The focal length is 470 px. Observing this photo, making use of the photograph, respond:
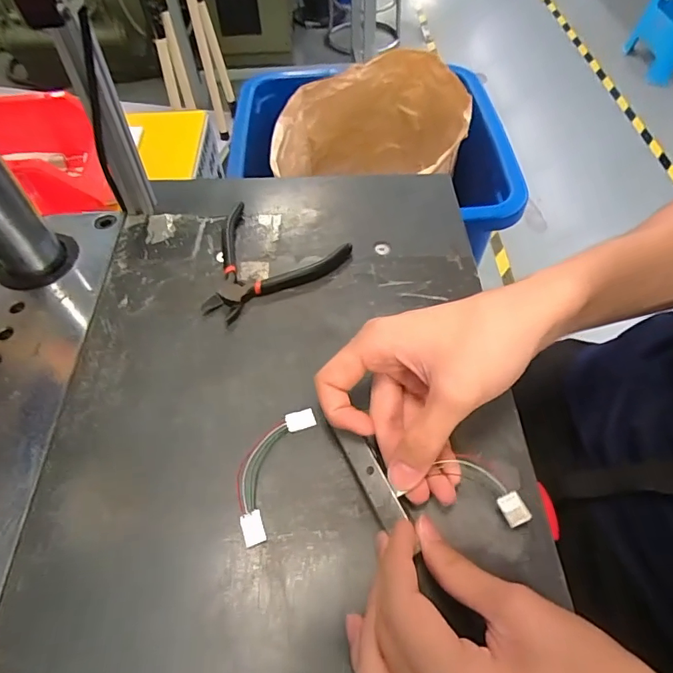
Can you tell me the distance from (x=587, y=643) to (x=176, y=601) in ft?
0.635

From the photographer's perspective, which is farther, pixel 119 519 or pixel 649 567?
pixel 649 567

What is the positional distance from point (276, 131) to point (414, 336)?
2.035 feet

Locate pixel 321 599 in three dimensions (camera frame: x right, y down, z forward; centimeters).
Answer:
(-0.8, 13.7, 24.6)

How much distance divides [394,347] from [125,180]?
28.3cm

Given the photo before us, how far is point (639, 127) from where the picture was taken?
7.062 feet

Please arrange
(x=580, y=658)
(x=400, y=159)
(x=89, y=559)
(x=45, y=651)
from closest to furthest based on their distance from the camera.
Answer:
(x=580, y=658), (x=45, y=651), (x=89, y=559), (x=400, y=159)

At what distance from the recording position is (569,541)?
1.253 ft

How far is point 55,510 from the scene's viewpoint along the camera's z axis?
27.4 cm

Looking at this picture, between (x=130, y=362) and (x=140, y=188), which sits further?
(x=140, y=188)

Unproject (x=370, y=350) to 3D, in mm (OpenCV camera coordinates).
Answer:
(19, 8, 263)

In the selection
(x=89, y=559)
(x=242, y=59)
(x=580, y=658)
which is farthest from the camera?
(x=242, y=59)

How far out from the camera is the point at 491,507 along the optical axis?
275 millimetres

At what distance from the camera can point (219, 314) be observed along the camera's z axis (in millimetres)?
351

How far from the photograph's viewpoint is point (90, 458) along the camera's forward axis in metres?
0.289

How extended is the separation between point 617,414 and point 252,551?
1.026 feet

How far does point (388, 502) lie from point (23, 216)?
1.078 ft

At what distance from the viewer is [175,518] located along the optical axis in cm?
27.1

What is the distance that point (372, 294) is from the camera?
365mm

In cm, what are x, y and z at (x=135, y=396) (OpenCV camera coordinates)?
(-13.2, 3.9, 31.1)

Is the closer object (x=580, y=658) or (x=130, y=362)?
(x=580, y=658)

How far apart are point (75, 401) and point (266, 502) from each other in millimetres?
146

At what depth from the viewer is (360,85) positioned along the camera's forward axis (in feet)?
2.843
